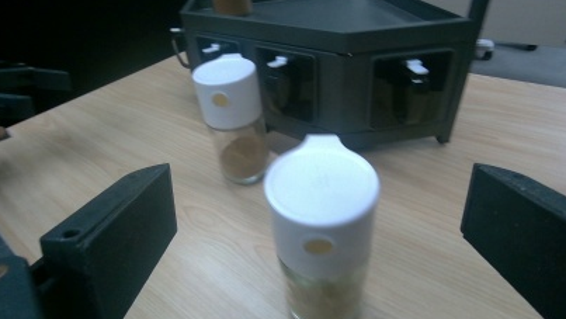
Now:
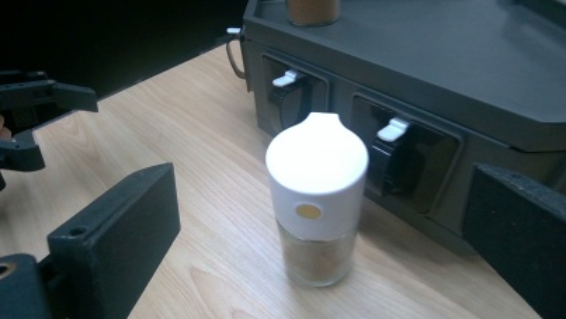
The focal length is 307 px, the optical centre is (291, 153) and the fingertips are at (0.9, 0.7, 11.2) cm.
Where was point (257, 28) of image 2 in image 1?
[191, 19]
